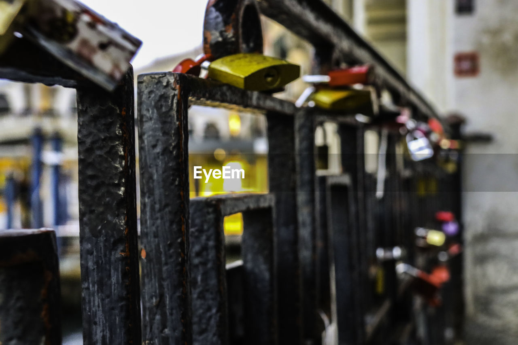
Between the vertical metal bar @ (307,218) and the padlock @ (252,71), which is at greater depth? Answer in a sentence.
Between the vertical metal bar @ (307,218) and the padlock @ (252,71), the object deeper in the scene is the vertical metal bar.
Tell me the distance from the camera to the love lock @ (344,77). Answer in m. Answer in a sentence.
By my estimate, the love lock @ (344,77) is 0.44 metres from the camera.
